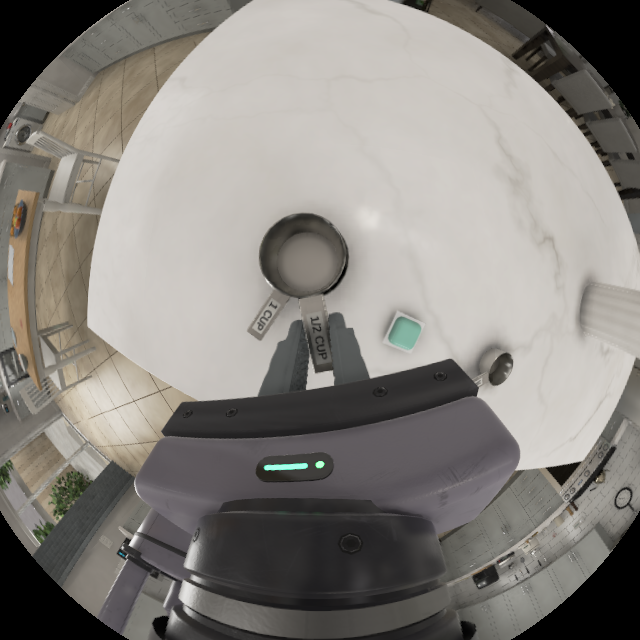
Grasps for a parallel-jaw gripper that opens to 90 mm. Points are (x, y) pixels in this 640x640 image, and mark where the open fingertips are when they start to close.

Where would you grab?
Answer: [[381, 323], [421, 337]]

